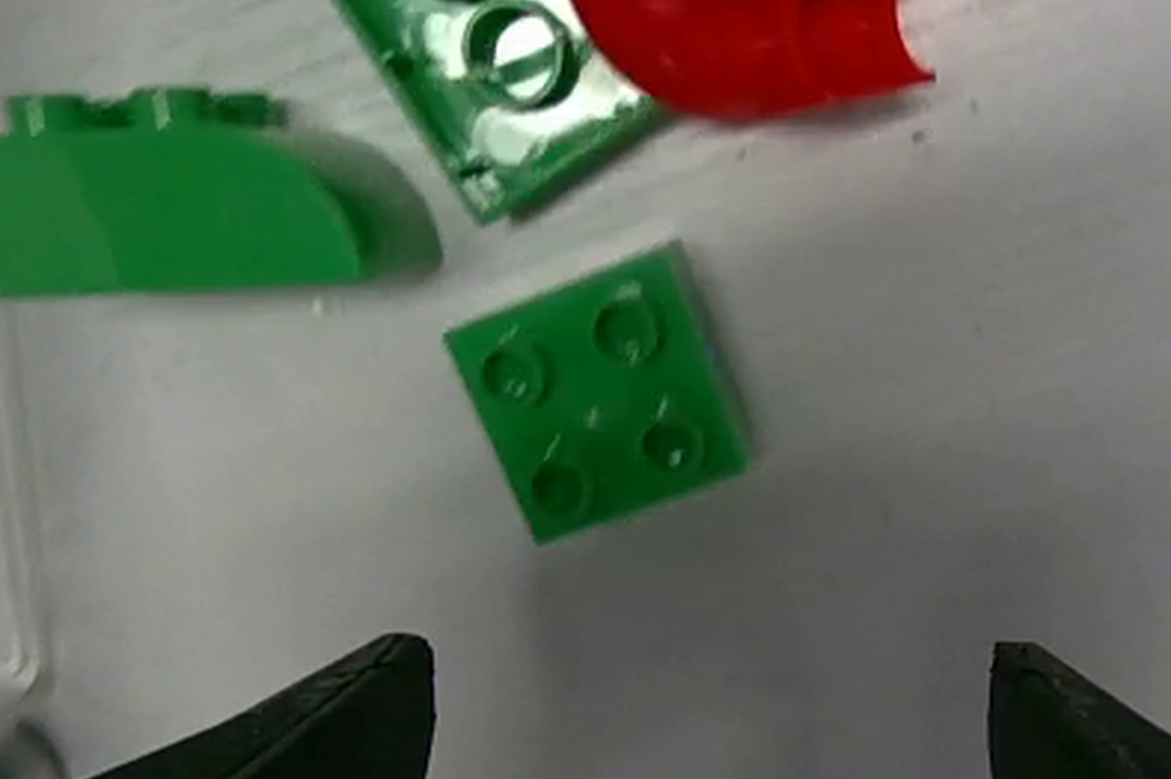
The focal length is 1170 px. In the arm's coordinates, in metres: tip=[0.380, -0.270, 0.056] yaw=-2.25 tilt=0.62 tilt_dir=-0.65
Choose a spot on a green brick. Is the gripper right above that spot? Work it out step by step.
Green brick: at (595, 382)
Going straight down, the gripper lands at: (719, 584)
Error right in the picture ≈ -0.015 m
Error up in the picture ≈ 0.034 m
Picture right, in the arm's axes = (cos(yaw), sin(yaw)) = (cos(-2.25), sin(-2.25)) = (-0.628, -0.778)
Picture up, in the arm's axes = (-sin(yaw), cos(yaw)) = (0.778, -0.628)
Move = error right × picture right + error up × picture up = -0.015 × (-0.628, -0.778) + 0.034 × (0.778, -0.628) = (0.036, -0.010) m
Target = tip + move = (0.380, -0.270) + (0.036, -0.010) = (0.416, -0.280) m
Length of the move = √(0.036² + (-0.010)²) = 0.037 m
Lined up (within 0.02 m)? 0.037 ≥ 0.02, so no
